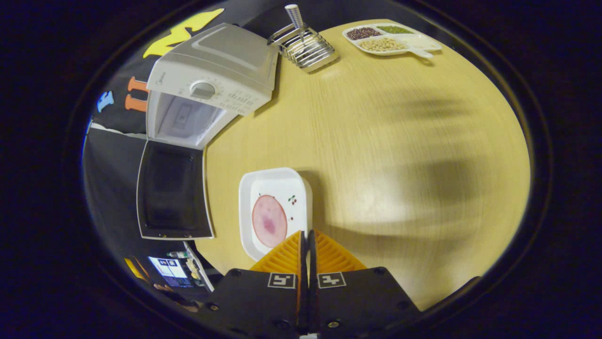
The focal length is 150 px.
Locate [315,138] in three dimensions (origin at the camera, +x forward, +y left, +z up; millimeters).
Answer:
(189, -17, 50)

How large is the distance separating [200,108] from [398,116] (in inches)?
19.59

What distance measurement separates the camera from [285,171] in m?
0.173

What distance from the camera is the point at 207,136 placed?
0.387 meters

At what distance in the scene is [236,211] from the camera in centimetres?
29.3

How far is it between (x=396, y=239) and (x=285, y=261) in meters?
0.110

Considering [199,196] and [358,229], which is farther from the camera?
[199,196]

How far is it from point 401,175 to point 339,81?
0.165m

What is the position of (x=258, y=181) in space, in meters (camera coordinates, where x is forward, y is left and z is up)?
(0.226, 0.068, -0.015)

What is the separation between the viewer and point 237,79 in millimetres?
174

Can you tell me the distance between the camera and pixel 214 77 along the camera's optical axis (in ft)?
0.482

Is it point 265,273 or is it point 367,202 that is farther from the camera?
point 367,202

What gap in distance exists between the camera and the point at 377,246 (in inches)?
4.99

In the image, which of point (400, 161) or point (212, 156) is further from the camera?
point (212, 156)

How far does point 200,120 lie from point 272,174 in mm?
403

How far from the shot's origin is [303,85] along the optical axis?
21.4 cm

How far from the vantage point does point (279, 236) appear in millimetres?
186

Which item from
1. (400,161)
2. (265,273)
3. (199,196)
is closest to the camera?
(265,273)

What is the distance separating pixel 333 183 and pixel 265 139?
153 millimetres

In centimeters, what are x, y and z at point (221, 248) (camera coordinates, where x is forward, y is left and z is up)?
(34.8, 24.0, -25.4)

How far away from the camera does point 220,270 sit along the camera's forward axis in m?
0.374

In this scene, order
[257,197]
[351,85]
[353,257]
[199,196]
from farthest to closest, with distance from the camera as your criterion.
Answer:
[199,196], [257,197], [351,85], [353,257]
